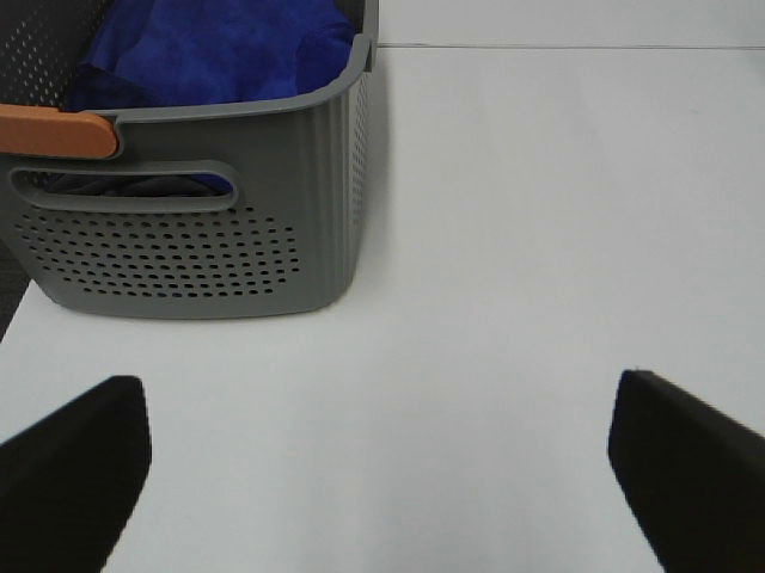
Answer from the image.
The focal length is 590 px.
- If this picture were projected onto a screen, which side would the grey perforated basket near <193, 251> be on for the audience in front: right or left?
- left
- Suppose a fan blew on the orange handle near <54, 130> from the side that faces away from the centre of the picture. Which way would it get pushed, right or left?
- right
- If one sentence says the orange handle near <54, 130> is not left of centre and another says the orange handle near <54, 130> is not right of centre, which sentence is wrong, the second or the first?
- the first
